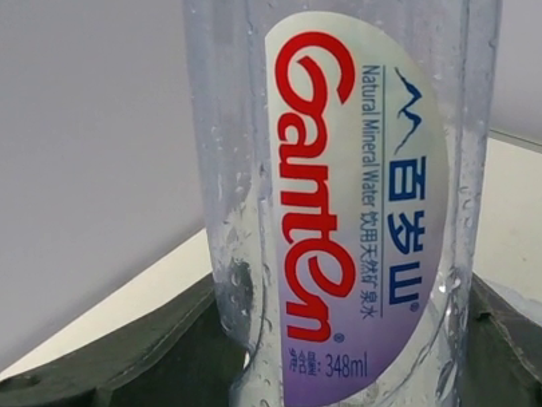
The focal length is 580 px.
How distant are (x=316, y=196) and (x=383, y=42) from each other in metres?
0.024

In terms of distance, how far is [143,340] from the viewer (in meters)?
0.097

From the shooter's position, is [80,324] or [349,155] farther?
[80,324]

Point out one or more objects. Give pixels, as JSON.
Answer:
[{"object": "clear water bottle", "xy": [353, 150]}]

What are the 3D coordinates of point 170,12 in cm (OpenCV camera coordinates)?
(-11.9, -23.3, 74.0)

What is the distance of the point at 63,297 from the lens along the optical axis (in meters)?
0.782

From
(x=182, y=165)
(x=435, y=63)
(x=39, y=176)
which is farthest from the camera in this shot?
(x=182, y=165)

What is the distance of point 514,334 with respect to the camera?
0.300 ft

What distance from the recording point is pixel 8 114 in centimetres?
66.0

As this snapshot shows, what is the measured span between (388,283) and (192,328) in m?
0.036

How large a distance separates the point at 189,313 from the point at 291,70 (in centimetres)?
5.1

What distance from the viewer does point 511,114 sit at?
94.4 centimetres

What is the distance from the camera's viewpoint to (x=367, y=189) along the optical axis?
0.083 meters

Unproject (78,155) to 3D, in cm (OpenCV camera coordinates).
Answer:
(-22.2, -5.6, 72.9)

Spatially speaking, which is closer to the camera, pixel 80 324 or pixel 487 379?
pixel 487 379

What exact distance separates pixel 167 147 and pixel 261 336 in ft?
2.389

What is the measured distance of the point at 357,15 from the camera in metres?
0.076

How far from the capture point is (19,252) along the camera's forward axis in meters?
0.724
